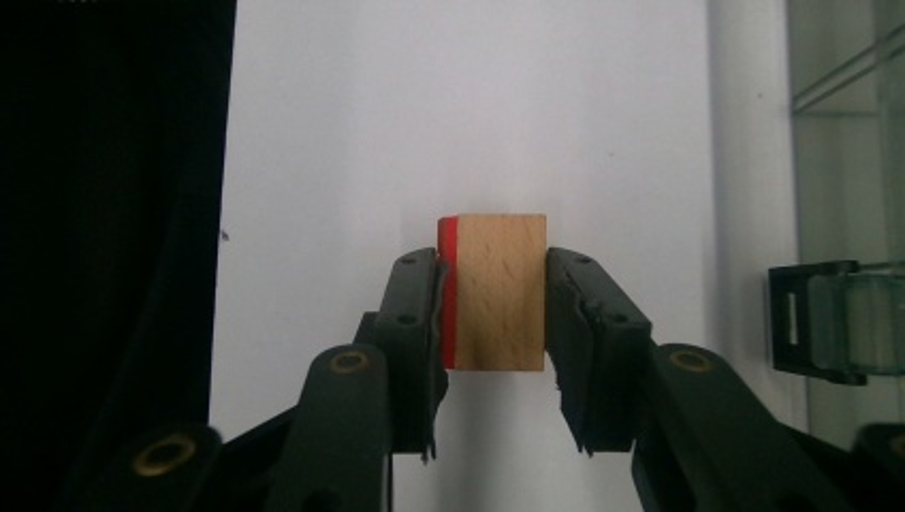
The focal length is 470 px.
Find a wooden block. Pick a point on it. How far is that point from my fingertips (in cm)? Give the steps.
Where the fingertips would meet: pixel (488, 282), depth ≈ 11.2 cm
Wooden block: pixel (491, 291), depth ≈ 9.2 cm
Forward = object depth − fingertip depth = 9.2 − 11.2 = -2.0 cm
Right of the fingertips ≈ -0.1 cm
Down from the fingertips ≈ 0.0 cm
Total distance = √(forward² + right² + down²) = √((-2.0)² + (-0.1)² + 0.0²) = 2.0 cm
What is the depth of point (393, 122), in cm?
13.8
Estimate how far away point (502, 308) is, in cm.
9.2
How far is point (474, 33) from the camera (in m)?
0.139
